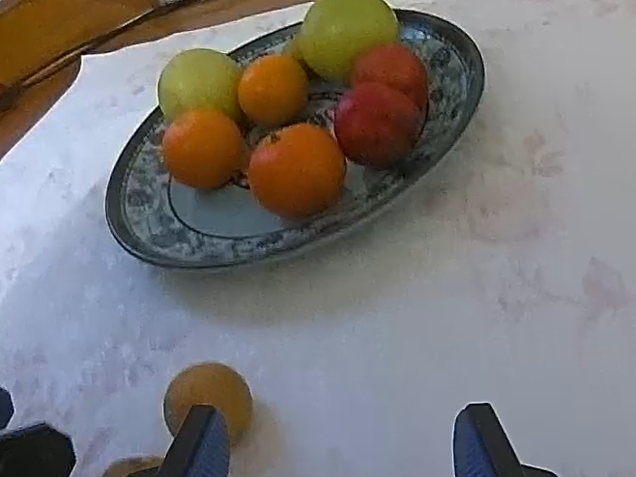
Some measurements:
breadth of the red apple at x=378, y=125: 3.0 cm.
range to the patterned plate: 24.6 cm.
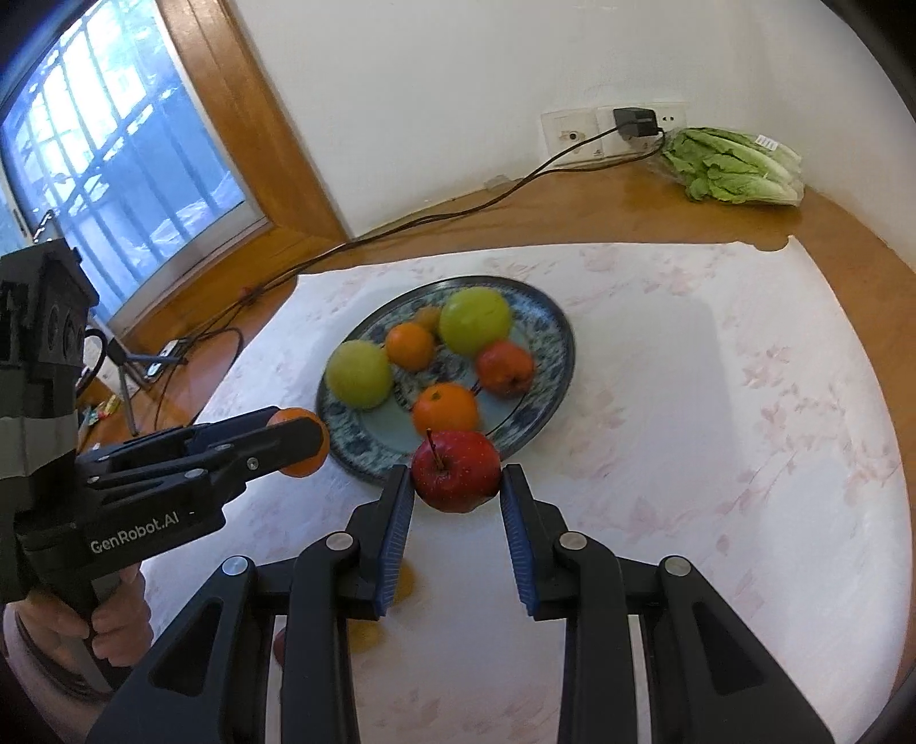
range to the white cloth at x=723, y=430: 14.8 cm.
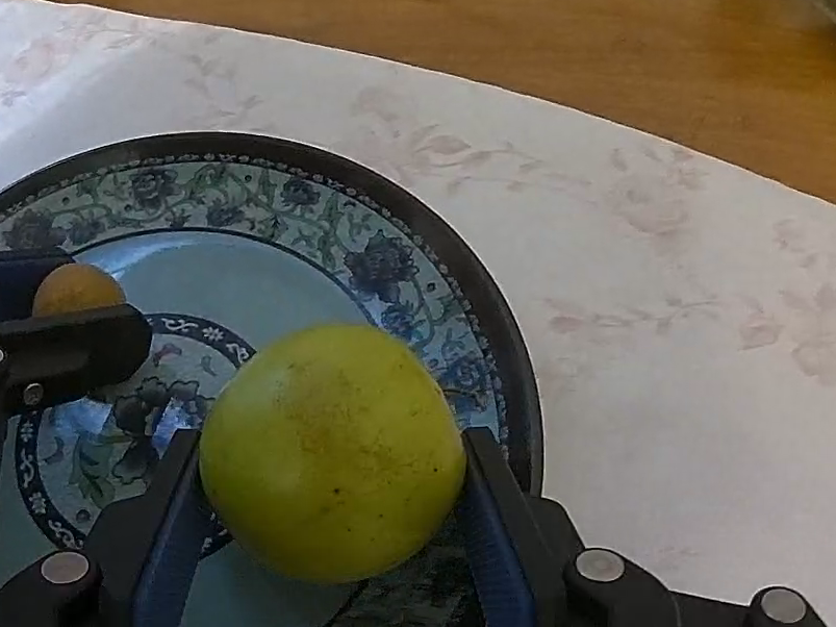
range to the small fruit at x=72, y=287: 14.3 cm.
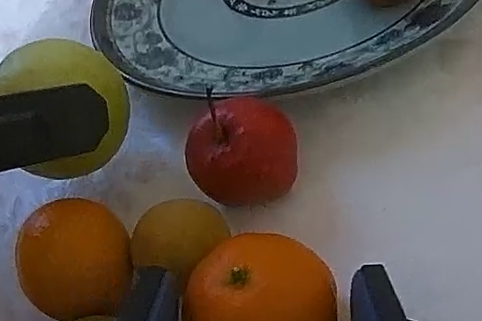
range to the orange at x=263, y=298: 10.8 cm.
